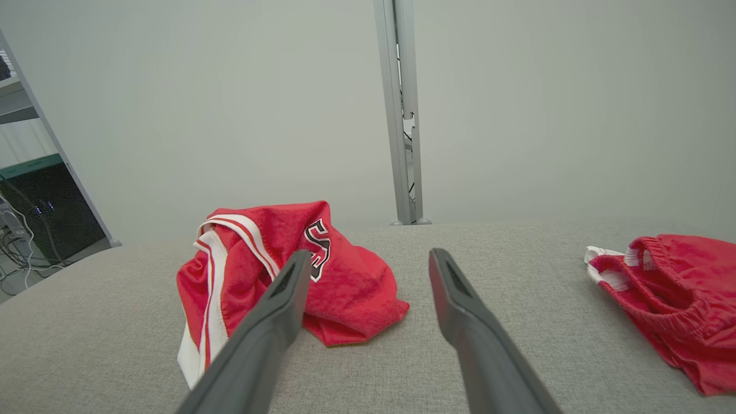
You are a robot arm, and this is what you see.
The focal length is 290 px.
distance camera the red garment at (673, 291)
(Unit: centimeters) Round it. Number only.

21

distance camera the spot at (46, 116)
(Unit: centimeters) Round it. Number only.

80

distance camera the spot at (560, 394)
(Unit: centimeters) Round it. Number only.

18

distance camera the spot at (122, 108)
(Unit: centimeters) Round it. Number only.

76

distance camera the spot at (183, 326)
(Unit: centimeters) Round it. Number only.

28

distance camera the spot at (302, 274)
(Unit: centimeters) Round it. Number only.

9

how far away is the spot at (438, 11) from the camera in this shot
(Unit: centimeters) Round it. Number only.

58

